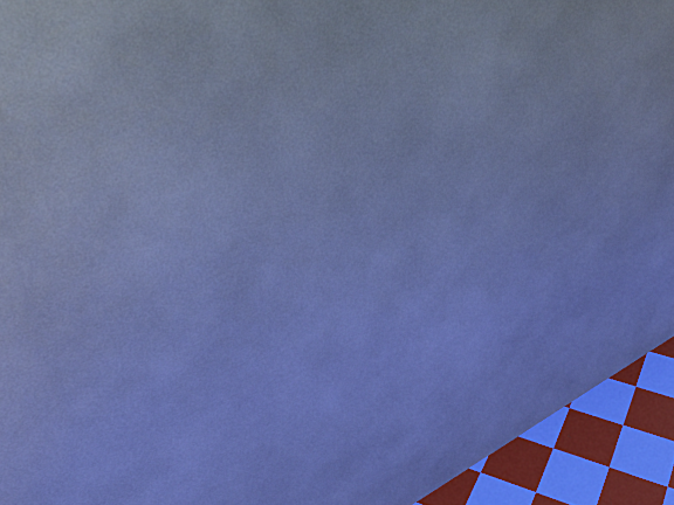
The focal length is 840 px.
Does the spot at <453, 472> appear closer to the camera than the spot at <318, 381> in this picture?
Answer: No
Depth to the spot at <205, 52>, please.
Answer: Around 0.229m
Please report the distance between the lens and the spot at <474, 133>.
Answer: Around 0.305m
